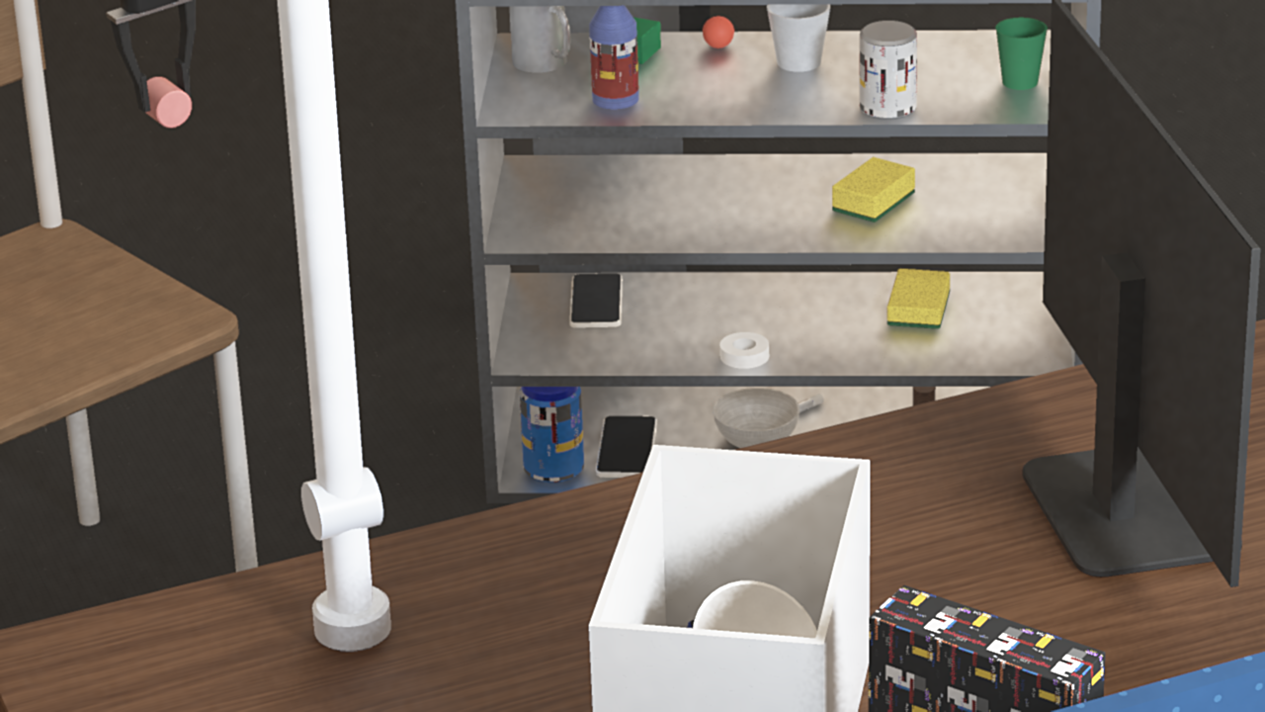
Out of the monitor at <1142, 329> and pixel <562, 488>, which one is the farther away? Answer in JSON. -> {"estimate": "pixel <562, 488>"}
Out of the cylinder at <167, 103> and pixel <381, 489>, which one is the farther away? Answer in JSON. -> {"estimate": "pixel <381, 489>"}
Out of pixel <32, 689> and pixel <950, 627>, which one is the farther away? Answer in JSON. -> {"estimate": "pixel <32, 689>"}
Out of pixel <869, 413> and pixel <734, 523>, which one is the farther away? Answer in JSON. -> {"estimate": "pixel <869, 413>"}
